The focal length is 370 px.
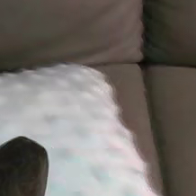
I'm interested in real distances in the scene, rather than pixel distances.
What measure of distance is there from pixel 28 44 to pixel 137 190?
0.251 meters

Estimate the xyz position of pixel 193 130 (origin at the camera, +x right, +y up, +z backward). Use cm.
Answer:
(10.3, -3.5, -37.9)

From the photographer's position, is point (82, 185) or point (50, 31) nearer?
point (82, 185)

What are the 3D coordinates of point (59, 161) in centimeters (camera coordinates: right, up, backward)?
(-2.0, -3.4, -19.5)

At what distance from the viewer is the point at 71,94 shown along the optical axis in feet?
0.794

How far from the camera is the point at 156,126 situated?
390 millimetres

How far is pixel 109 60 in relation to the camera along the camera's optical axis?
44.1cm

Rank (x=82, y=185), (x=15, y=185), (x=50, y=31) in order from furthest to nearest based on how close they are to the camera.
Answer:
(x=50, y=31), (x=82, y=185), (x=15, y=185)

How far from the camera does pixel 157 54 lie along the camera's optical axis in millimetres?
456

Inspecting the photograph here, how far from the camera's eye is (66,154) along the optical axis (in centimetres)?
20.0

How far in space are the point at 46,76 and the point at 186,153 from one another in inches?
6.93

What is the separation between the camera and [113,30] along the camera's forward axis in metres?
0.429

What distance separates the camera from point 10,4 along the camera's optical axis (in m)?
0.386

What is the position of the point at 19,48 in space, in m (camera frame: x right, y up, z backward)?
(-0.081, 0.051, -0.404)

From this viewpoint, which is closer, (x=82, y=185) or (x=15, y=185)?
(x=15, y=185)

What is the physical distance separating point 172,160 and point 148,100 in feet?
0.295

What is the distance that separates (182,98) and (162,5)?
112 mm

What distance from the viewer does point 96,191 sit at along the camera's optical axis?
0.187 meters

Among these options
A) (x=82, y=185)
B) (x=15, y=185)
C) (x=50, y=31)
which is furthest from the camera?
(x=50, y=31)

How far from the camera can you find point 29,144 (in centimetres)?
9.8
